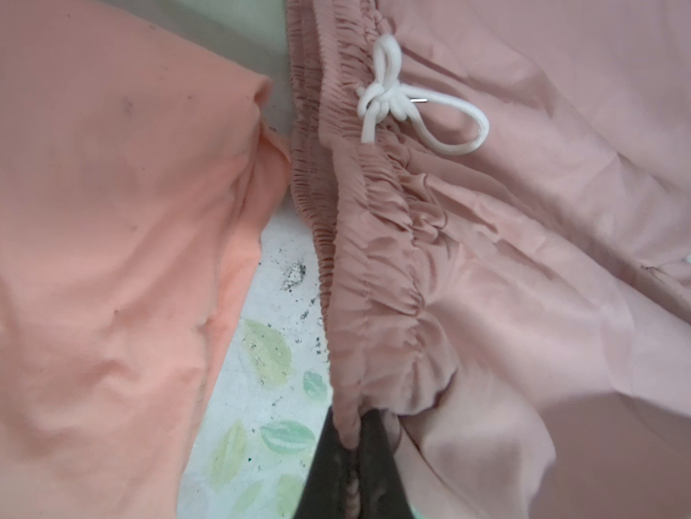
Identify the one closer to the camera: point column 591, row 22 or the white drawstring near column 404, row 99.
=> The white drawstring near column 404, row 99
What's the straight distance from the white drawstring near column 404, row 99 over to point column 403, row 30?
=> 4.6 cm
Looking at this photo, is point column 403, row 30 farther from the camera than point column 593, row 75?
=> No
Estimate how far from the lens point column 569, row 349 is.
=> 20.1 cm
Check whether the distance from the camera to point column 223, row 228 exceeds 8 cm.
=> Yes
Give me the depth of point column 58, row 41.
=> 12.0 cm
